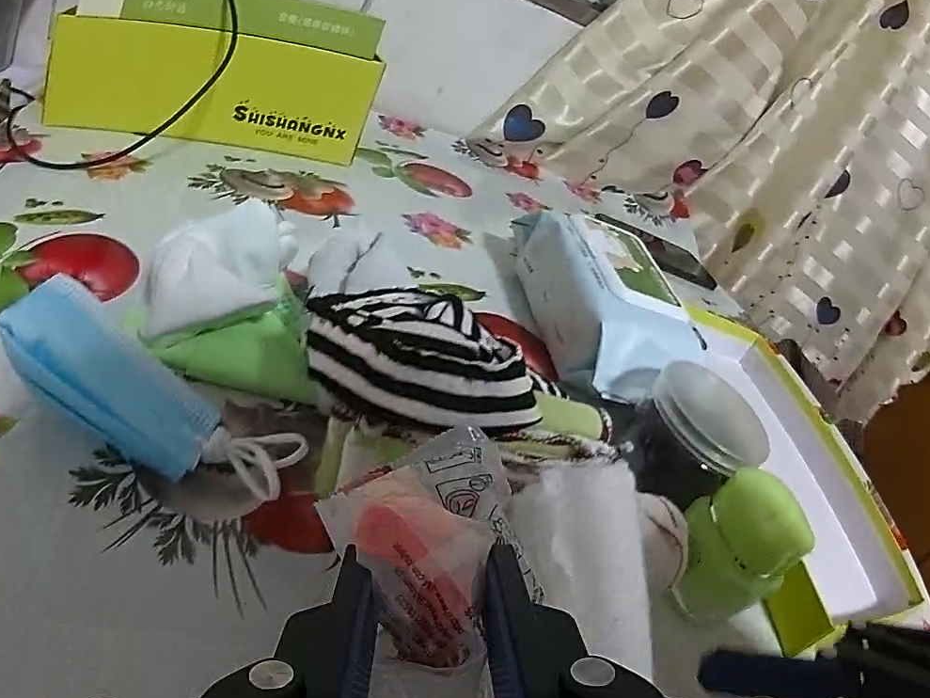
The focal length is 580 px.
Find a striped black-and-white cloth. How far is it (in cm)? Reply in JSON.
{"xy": [392, 356], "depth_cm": 17.9}
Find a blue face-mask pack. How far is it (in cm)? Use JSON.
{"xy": [69, 356], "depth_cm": 16.2}
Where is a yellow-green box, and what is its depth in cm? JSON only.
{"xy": [121, 75], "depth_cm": 34.4}
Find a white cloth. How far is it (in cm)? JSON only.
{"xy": [220, 266], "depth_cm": 22.2}
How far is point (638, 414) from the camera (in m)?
0.273
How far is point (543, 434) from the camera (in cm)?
20.8
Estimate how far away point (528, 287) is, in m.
0.376
